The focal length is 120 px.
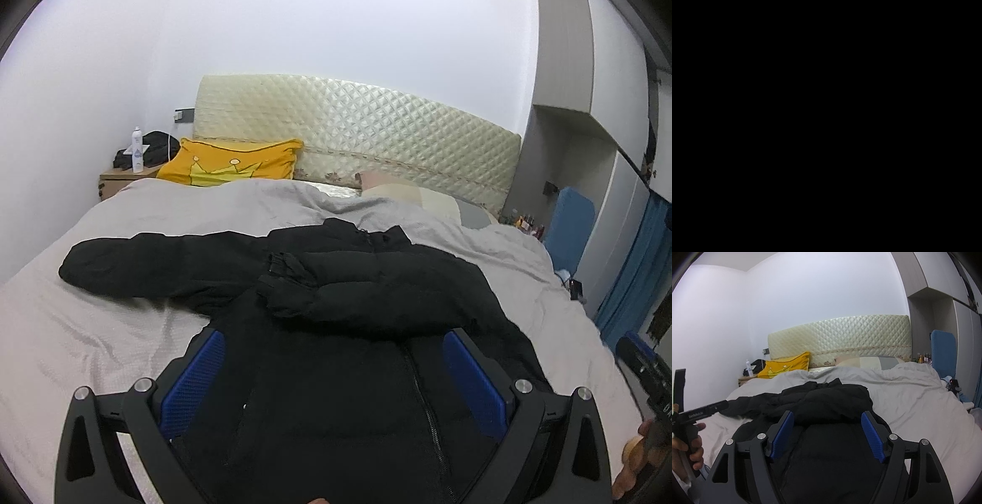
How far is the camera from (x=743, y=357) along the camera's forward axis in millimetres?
1437

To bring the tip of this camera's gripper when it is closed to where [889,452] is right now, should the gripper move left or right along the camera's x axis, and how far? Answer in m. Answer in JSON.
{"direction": "right", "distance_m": 0.040}

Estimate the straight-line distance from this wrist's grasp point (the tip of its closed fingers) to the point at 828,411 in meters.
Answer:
0.251

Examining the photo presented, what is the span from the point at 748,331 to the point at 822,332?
48.96 inches

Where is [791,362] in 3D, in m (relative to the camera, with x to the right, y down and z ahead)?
(-0.364, -0.191, 1.203)

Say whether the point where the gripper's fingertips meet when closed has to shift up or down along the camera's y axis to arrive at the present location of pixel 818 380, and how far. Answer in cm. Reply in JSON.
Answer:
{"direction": "up", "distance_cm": 4.5}

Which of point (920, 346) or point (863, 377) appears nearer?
point (863, 377)

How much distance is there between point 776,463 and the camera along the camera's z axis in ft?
0.709

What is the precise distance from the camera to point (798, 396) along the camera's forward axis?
0.465m

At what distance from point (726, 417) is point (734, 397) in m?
0.320

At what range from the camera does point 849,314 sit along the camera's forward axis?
111.3 cm

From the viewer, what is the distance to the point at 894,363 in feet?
2.680

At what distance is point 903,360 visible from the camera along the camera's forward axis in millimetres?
1060

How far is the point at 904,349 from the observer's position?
1020 millimetres

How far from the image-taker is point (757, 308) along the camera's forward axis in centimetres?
129.6

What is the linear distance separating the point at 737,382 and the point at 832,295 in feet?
5.430

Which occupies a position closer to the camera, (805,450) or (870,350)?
(805,450)

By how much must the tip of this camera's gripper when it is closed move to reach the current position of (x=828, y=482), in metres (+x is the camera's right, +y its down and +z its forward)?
(0.002, 0.159, 0.036)

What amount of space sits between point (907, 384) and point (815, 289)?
4.401 ft

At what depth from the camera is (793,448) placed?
267 millimetres

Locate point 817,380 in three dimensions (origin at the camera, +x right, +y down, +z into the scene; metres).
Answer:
(-0.064, -0.006, 0.809)

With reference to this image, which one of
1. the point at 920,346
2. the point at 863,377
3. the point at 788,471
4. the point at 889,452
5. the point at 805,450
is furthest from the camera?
the point at 920,346

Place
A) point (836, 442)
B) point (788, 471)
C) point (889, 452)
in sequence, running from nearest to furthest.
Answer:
point (889, 452), point (788, 471), point (836, 442)

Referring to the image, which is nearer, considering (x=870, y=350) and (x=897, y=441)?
(x=897, y=441)

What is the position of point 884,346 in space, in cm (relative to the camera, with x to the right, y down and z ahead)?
(58.8, -35.2, 106.4)

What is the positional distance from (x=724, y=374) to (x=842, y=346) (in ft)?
4.926

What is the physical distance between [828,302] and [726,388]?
1634 millimetres
